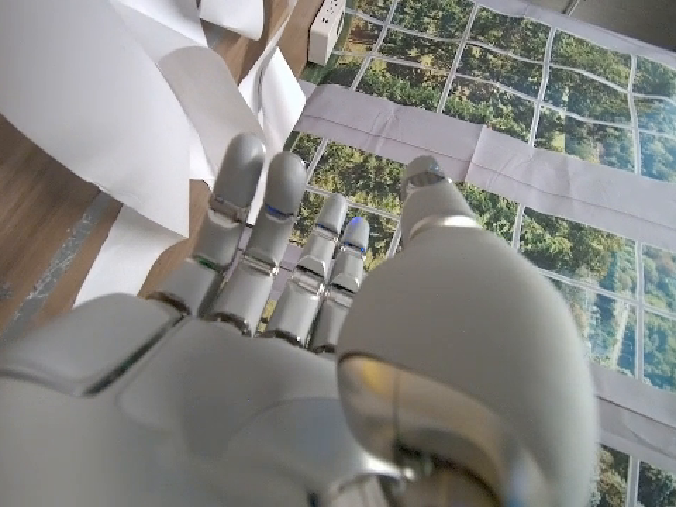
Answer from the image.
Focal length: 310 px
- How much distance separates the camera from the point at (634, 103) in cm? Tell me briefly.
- Looks like 73.9 centimeters.
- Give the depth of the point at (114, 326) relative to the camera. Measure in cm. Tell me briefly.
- Depth: 6.4 centimeters.
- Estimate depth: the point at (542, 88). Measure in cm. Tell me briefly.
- 74.9 centimeters, roughly.
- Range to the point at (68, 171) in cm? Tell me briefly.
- Close to 23.5 centimeters.
